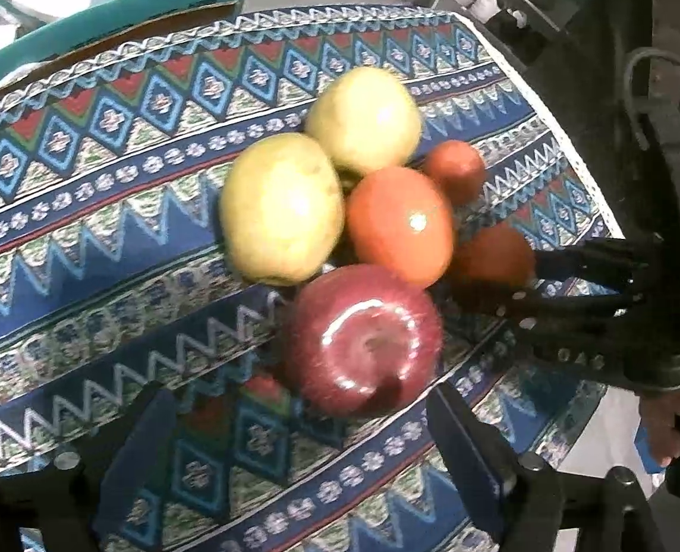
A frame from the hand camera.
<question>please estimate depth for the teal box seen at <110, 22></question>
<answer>about 25.0 cm</answer>
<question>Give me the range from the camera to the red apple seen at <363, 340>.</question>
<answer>about 13.8 cm</answer>
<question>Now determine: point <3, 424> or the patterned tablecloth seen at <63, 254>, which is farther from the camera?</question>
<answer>the patterned tablecloth seen at <63, 254></answer>
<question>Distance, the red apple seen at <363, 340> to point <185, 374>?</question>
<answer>about 8.9 cm</answer>
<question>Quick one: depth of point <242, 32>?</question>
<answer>about 22.1 cm</answer>
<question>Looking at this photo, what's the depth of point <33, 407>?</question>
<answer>about 11.7 cm</answer>
